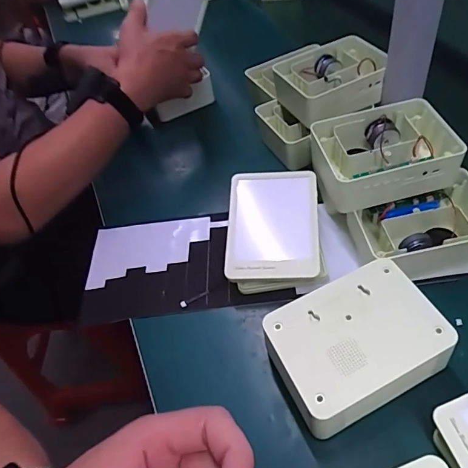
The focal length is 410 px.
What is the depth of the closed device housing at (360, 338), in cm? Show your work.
Edges: (287, 389), (436, 308)
Actual size ≈ 15.2 cm
Apparent size = √((436 - 287)² + (389 - 308)²) = 170 px
Distance from the camera = focal length × actual size / apparent size = 410 × 15.2 / 170 = 36.7 cm
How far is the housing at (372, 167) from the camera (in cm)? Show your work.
Edges: (318, 182), (466, 145)
Actual size ≈ 17.5 cm
Apparent size = √((466 - 318)² + (182 - 145)²) = 153 px
Distance from the camera = focal length × actual size / apparent size = 410 × 17.5 / 153 = 46.9 cm
